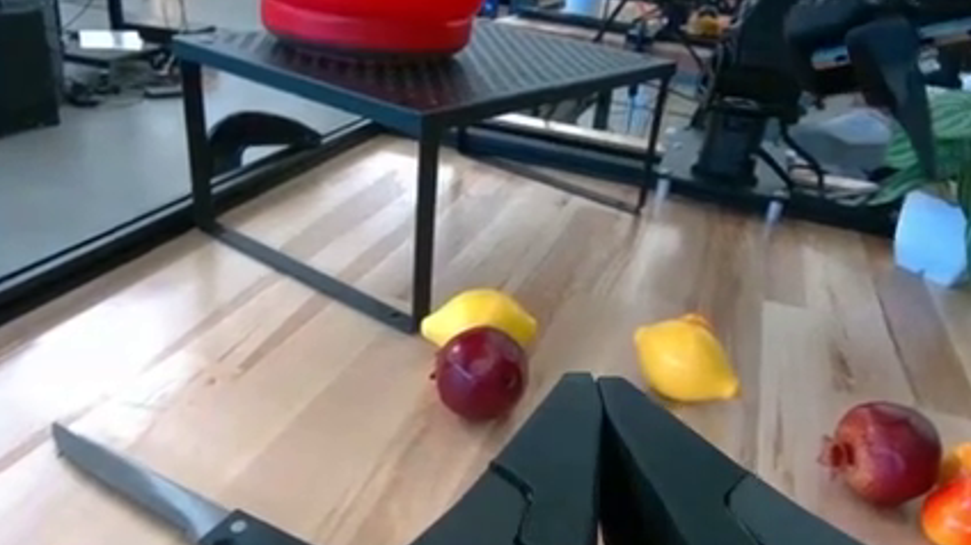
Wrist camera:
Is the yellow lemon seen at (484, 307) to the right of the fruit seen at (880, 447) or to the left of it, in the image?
left
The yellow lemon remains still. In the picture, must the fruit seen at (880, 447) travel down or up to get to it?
up
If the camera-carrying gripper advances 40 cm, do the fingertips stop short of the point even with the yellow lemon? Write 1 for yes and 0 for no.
0
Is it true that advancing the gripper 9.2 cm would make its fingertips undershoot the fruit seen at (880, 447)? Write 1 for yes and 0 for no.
1
